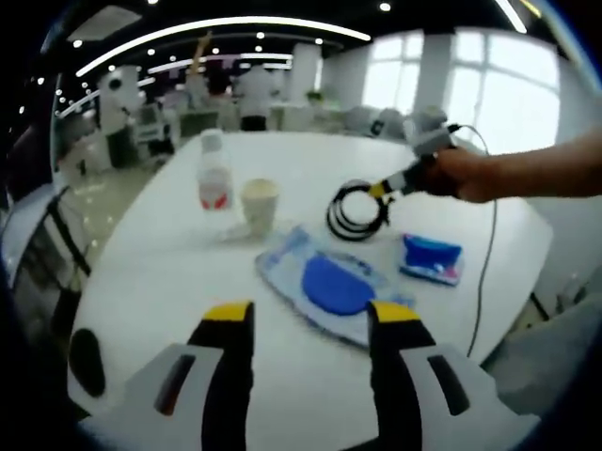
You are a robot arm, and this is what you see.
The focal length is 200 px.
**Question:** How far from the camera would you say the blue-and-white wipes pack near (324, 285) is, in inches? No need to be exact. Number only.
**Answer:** 10

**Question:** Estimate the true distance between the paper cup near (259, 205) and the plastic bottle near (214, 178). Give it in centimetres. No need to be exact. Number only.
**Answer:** 8

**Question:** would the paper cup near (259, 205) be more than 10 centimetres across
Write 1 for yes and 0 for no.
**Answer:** 0

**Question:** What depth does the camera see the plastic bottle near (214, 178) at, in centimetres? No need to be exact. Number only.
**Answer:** 25

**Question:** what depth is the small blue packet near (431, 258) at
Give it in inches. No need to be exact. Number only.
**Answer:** 12

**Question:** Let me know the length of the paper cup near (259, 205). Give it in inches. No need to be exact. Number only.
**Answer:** 4

